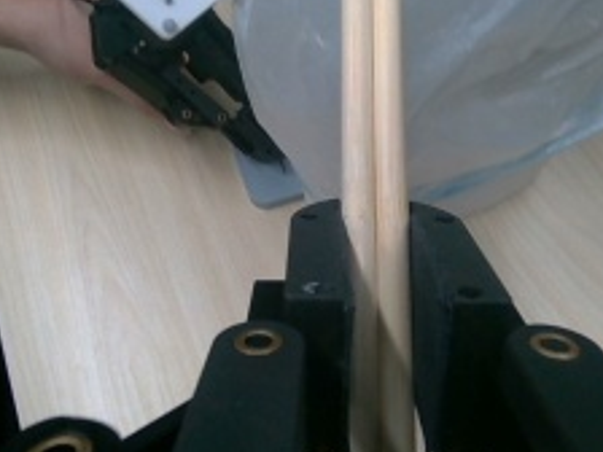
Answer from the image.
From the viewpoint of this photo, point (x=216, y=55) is 35.8 centimeters away.
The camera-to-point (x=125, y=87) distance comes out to 35.4 centimeters.
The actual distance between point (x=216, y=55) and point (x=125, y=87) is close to 5.9 centimeters.
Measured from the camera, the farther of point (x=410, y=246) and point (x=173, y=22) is point (x=173, y=22).
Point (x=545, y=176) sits 39.9 centimeters from the camera.
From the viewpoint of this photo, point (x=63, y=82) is 43.4 centimeters away.
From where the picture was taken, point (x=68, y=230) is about 38.5 centimeters away.
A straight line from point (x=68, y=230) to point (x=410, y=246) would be 33.4 centimeters long.
